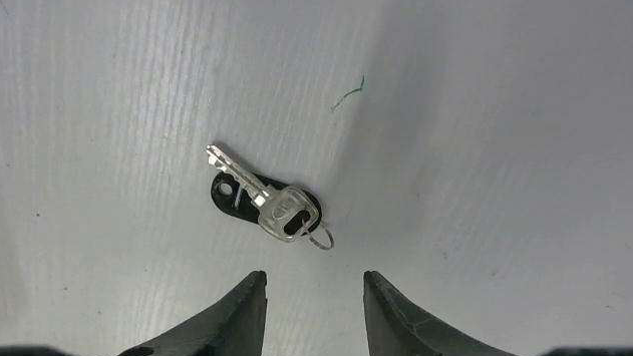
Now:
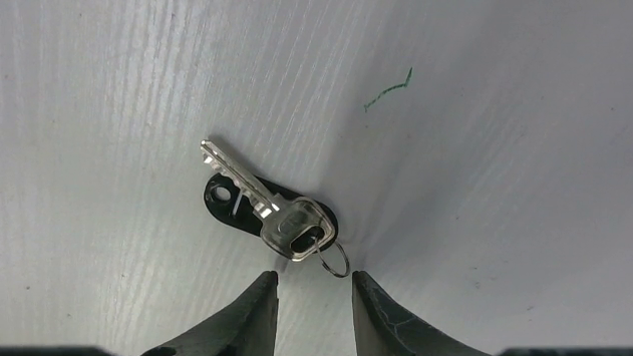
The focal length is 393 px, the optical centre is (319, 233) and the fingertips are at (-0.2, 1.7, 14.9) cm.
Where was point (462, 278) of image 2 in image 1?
[431, 249]
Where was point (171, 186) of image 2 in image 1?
[184, 185]
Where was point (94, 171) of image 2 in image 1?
[123, 179]
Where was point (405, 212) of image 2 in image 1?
[376, 193]
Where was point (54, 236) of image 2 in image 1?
[89, 238]
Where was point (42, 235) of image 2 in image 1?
[79, 238]
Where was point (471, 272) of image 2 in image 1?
[439, 244]
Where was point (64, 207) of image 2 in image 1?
[98, 211]
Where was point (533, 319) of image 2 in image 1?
[497, 285]
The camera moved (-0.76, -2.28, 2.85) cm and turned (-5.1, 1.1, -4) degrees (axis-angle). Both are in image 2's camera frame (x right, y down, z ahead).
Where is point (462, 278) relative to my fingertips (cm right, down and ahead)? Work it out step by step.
Same point in image 1: (431, 249)
Lens distortion: small
Without the rotation = (431, 249) rotated by (5.1, -1.1, 4) degrees = (423, 222)
Shift in y = 222 - 278 = -56 px
Pixels from centre = 222 - 233 = -11 px
Depth = (focal length * move down - pixels from centre * move ahead) / shift = (393 * (-2.28) - (-11) * 2.85) / (-56) = (-896.04 - (-31.35)) / (-56) = -864.69 / (-56) = 15.4 cm
Right of the camera = (x - centre x) * depth / focal length = (462 - 319) * 15.4 / 393 = 5.6 cm
Down from the camera = (y - centre y) * depth / focal length = (278 - 233) * 15.4 / 393 = 1.8 cm
Offset = (right, down, depth) - fingertips = (5.6, 1.8, 15.4) - (-0.2, 1.7, 14.9) = (5.8, 0.1, 0.5) cm
Is that point where the fingertips would close? no
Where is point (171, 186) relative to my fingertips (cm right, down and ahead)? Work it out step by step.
Same point in image 1: (184, 185)
Lens distortion: small
Without the rotation = (184, 185) rotated by (5.1, -1.1, 4) degrees = (178, 139)
Shift in y = 139 - 186 = -47 px
Pixels from centre = 139 - 233 = -94 px
Depth = (focal length * move down - pixels from centre * move ahead) / shift = (393 * (-2.28) - (-94) * 2.85) / (-47) = (-896.04 - (-267.9)) / (-47) = -628.14 / (-47) = 13.4 cm
Right of the camera = (x - centre x) * depth / focal length = (171 - 319) * 13.4 / 393 = -5.0 cm
Down from the camera = (y - centre y) * depth / focal length = (186 - 233) * 13.4 / 393 = -1.6 cm
Offset = (right, down, depth) - fingertips = (-5.0, -1.6, 13.4) - (-0.2, 1.7, 14.9) = (-4.8, -3.3, -1.5) cm
Is that point where the fingertips would close? no
